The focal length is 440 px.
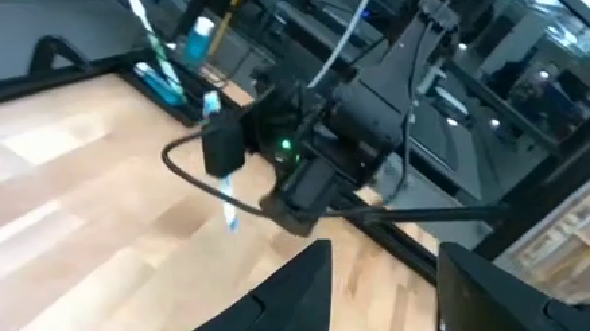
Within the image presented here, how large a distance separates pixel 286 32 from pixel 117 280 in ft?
2.937

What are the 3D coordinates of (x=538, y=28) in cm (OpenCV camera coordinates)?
(186.4, -105.2, 318.2)

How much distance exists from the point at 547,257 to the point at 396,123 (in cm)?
364.0

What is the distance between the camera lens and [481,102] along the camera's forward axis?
349.9 cm

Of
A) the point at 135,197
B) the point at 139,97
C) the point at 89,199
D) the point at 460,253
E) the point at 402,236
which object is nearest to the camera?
the point at 460,253

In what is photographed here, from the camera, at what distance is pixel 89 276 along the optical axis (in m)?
0.477

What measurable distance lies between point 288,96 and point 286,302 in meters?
0.424

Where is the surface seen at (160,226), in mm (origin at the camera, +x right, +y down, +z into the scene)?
(-171, 80, 580)

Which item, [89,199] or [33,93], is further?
[33,93]

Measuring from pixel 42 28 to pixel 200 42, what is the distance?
185.1cm

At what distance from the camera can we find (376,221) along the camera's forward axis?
826 millimetres

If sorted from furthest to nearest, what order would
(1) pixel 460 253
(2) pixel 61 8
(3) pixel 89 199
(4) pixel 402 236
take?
1. (2) pixel 61 8
2. (4) pixel 402 236
3. (3) pixel 89 199
4. (1) pixel 460 253

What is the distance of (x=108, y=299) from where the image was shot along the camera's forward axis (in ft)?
1.538

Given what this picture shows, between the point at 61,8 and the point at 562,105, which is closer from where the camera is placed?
the point at 61,8

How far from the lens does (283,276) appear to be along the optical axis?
0.082 m

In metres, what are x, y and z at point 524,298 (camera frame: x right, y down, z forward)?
(0.039, 0.023, 0.069)

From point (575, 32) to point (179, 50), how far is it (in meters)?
3.350

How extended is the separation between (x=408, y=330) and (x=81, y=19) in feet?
8.079

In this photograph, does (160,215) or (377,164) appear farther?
(160,215)

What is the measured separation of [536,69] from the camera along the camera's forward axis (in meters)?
3.259

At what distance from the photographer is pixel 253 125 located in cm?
50.8

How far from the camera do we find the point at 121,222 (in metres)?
0.551

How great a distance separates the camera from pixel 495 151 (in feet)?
11.693
